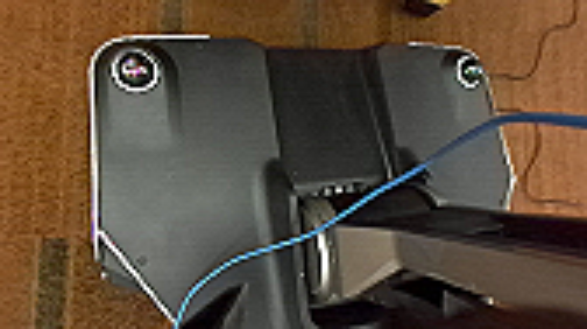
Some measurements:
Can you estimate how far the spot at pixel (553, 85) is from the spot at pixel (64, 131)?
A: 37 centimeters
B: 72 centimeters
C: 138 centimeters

C

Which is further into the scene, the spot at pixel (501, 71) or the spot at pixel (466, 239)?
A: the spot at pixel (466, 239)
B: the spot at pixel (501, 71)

B

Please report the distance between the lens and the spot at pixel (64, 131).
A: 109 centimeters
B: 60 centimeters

B

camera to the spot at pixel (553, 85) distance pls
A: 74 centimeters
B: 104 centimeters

B

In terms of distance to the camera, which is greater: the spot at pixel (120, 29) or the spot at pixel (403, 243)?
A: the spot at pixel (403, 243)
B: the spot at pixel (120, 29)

B

